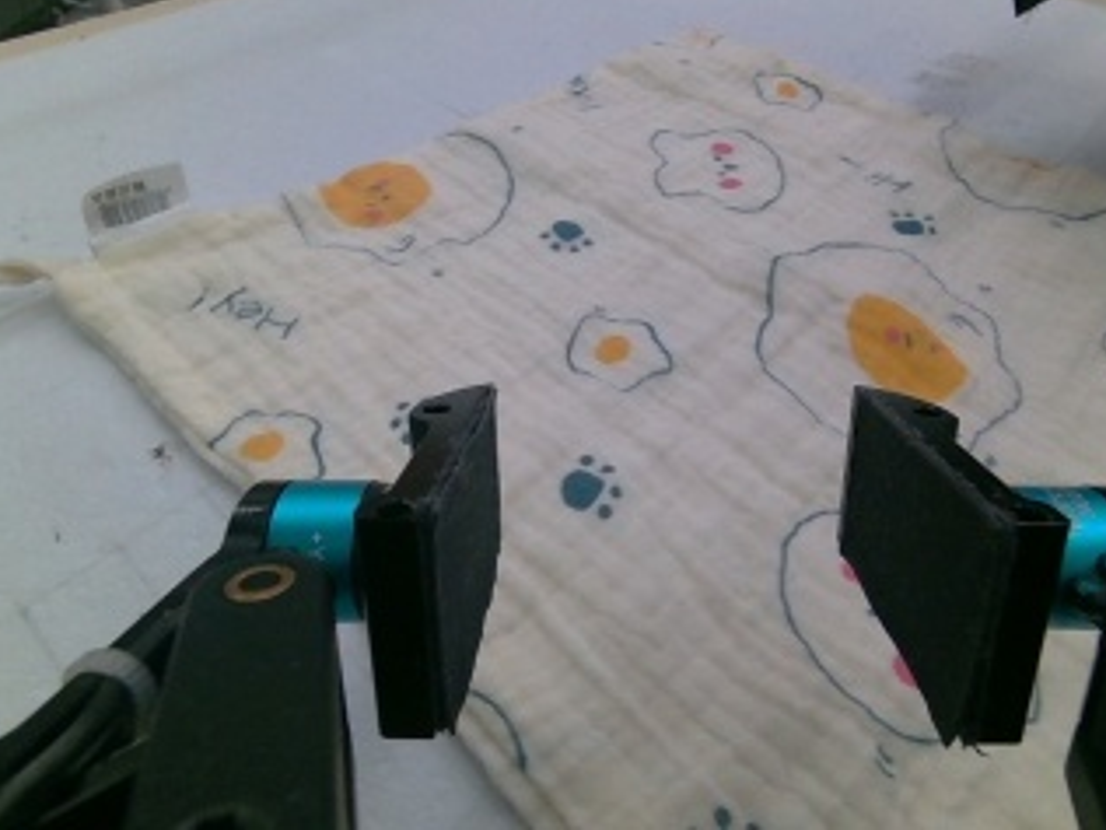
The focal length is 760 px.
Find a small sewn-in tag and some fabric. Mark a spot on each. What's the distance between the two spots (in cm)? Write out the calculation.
Small sewn-in tag: at (141, 194), depth ≈ 24.3 cm
Fabric: at (705, 243), depth ≈ 24.7 cm
Gap across the image ≈ 18.2 cm
Depth gap = 24.7 - 24.3 = 0.4 cm
Straight-line distance = √(gap across the image² + depth gap²) = √(18.2² + 0.4²) = 18.2 cm
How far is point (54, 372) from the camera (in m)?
0.196
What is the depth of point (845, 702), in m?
0.146
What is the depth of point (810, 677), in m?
0.150
